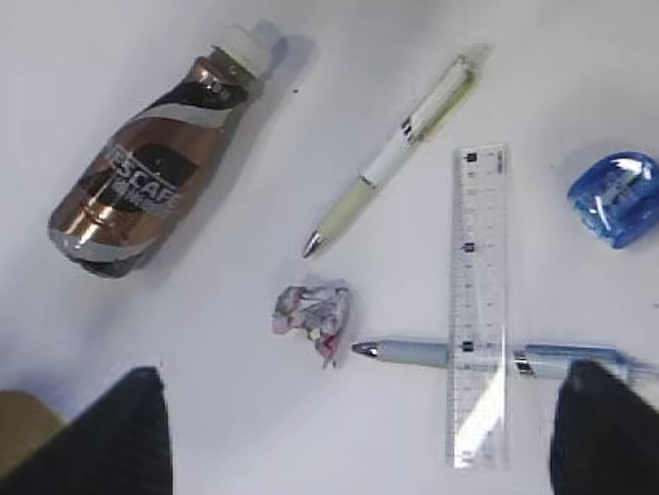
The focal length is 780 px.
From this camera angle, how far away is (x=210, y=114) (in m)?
0.46

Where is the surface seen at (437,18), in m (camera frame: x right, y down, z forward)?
(0.061, -0.129, 0.438)

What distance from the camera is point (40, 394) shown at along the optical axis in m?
0.53

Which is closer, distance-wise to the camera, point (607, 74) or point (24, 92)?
point (607, 74)

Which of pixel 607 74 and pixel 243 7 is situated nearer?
pixel 607 74

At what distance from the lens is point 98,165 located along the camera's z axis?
1.498 feet

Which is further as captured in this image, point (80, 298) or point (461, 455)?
point (80, 298)

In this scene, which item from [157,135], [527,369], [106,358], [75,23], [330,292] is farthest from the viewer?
[75,23]

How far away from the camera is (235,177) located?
485 mm

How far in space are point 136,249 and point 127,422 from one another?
378 mm

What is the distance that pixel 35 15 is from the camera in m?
0.62

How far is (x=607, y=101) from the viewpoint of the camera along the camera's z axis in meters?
0.38

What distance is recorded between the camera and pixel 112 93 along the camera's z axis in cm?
55.9

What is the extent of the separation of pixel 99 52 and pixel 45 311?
0.19 meters

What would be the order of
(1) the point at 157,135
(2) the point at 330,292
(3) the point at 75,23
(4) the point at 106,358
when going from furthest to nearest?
(3) the point at 75,23 > (4) the point at 106,358 > (1) the point at 157,135 > (2) the point at 330,292

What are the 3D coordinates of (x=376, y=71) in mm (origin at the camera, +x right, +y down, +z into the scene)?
(27, -102, 451)

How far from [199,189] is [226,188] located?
0.02 metres

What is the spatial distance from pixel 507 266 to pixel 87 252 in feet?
0.78

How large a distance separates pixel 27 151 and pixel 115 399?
53.0 centimetres

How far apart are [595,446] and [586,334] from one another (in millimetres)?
274

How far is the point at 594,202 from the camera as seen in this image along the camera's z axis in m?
0.35

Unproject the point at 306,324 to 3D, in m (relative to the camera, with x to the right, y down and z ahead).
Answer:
(-0.012, 0.040, 0.416)

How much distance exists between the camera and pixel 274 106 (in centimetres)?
48.3
